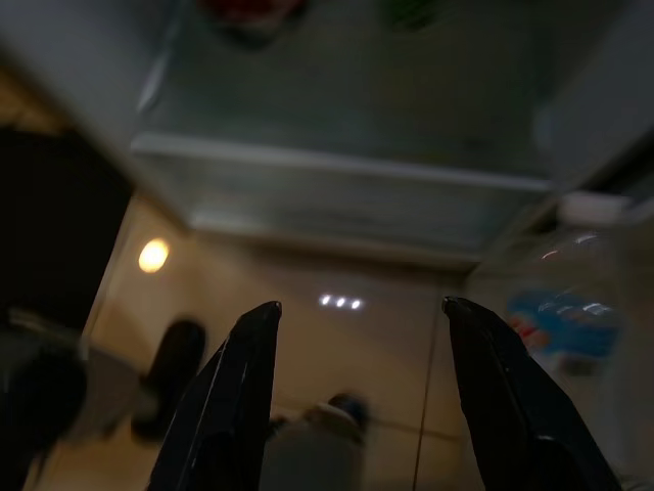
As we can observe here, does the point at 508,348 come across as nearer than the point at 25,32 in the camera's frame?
Yes

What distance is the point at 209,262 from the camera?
0.651 meters

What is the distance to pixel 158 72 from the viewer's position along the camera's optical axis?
42.7 cm

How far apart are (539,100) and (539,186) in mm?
99

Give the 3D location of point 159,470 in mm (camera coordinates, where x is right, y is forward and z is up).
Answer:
(-26, 63, -36)

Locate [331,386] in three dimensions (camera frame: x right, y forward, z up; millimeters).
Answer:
(7, 582, -212)

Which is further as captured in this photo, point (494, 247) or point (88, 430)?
point (494, 247)

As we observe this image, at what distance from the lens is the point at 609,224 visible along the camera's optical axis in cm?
20.2

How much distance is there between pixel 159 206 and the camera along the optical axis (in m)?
0.536

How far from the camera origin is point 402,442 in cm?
55.2

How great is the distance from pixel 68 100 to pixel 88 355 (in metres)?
0.210

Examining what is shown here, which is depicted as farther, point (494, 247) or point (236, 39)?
point (494, 247)

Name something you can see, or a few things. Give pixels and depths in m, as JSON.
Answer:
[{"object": "blue label", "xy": [567, 317], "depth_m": 0.209}]

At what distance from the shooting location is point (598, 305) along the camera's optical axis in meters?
0.206

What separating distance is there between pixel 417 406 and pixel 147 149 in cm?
47.0

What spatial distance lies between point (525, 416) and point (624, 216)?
180mm

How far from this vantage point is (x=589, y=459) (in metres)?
0.062

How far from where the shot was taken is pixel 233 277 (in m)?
0.641
